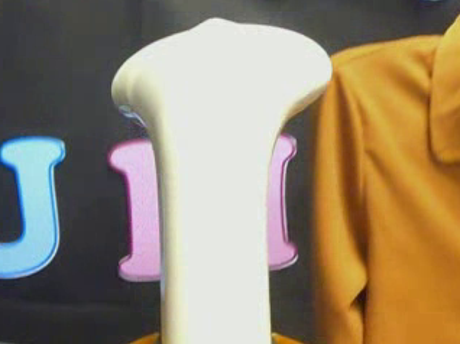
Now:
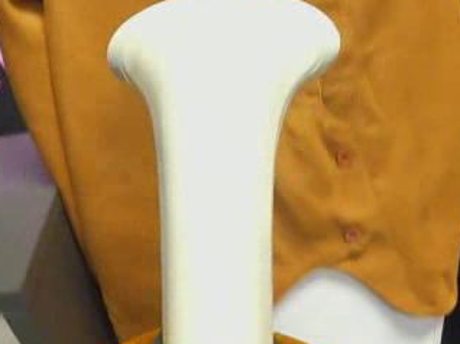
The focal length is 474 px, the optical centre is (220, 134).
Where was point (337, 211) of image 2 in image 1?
out of view
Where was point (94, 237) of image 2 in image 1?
out of view
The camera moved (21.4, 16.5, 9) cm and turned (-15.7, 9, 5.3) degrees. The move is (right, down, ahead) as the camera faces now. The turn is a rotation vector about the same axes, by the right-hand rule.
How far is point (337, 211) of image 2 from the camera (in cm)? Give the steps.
Match in image 1: out of view, so can't triangulate
Estimated depth ≈ 40.4 cm
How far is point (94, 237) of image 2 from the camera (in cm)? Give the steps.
Match in image 1: out of view, so can't triangulate
Estimated depth ≈ 37.0 cm
